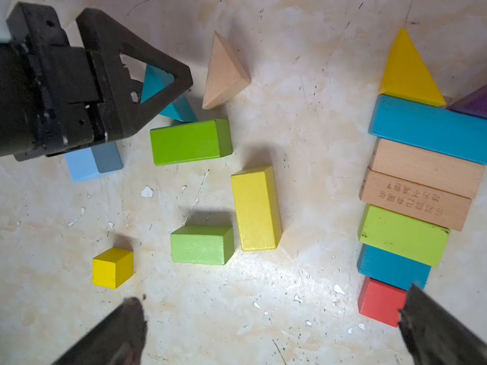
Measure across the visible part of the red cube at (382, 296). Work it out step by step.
True span ≈ 3.0 cm
Opposite edges: (374, 319), (387, 284)
Span in pixels = √((387 - 374)² + (319 - 284)²) = 37 px
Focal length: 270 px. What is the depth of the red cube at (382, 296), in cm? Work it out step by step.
Depth = focal length · true span / span in pixels = 270 · 3.0 / 37 = 21.9 cm
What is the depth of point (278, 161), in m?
0.239
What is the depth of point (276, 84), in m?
0.233
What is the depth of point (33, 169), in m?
0.293
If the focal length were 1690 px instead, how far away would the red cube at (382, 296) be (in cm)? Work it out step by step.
Depth = focal length · true span / span in pixels = 1690 · 3.0 / 37 = 137.0 cm
